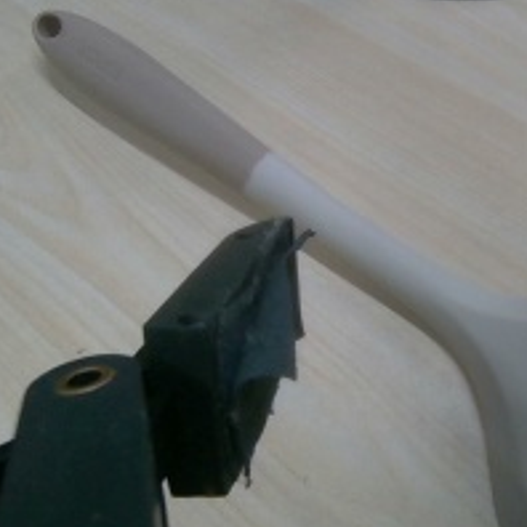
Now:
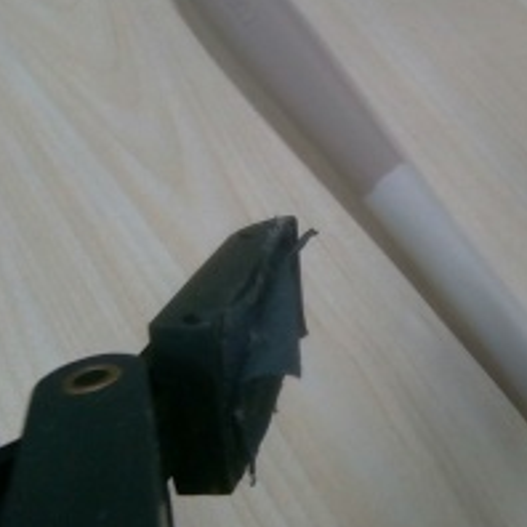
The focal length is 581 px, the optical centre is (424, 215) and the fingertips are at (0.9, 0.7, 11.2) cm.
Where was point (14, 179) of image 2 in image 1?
out of view
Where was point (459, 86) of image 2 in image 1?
[315, 98]
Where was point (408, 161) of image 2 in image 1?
[280, 156]
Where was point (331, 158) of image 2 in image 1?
[213, 170]
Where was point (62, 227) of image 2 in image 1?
out of view
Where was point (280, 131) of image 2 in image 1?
[165, 160]
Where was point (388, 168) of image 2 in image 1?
[258, 159]
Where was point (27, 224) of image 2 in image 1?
out of view
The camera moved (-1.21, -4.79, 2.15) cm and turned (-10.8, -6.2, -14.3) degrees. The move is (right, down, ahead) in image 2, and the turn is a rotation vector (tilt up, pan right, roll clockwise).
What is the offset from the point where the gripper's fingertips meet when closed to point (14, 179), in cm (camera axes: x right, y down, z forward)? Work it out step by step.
Match in image 1: out of view, so can't triangulate
Depth by eye ≈ 15.7 cm
Right of the camera = (x − centre x) × depth ÷ focal length = (14 − 424) × 15.7 ÷ 581 = -11.1 cm
Down from the camera = (y − centre y) × depth ÷ focal length = (179 − 215) × 15.7 ÷ 581 = -1.0 cm
From the fingertips = (right, down, depth) − fingertips = (-11.1, -1.0, 15.7) − (0.9, 0.7, 11.2) = (-12.0, -1.7, 4.5) cm
Between the fingers? no
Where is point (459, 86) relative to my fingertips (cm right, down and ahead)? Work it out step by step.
Match in image 1: (315, 98)
Lens distortion: small
With the camera's turn undone = (315, 98) rotated by (10.8, 6.2, 14.3) degrees = (422, -36)
Parallax in y = -36 − 86 = -122 px
Pixels from centre = -36 − 215 = -251 px
Depth = (focal length × move down − pixels from centre × move ahead) ÷ parallax = (581 × (-4.79) − (-251) × 2.15) ÷ (-122) = (-2782.99 − (-539.65)) ÷ (-122) = -2243.34 ÷ (-122) = 18.4 cm
Right of the camera = (x − centre x) × depth ÷ focal length = (459 − 424) × 18.4 ÷ 581 = 1.1 cm
Down from the camera = (y − centre y) × depth ÷ focal length = (86 − 215) × 18.4 ÷ 581 = -4.1 cm
From the fingertips = (right, down, depth) − fingertips = (1.1, -4.1, 18.4) − (0.9, 0.7, 11.2) = (0.2, -4.8, 7.2) cm
Between the fingers? no
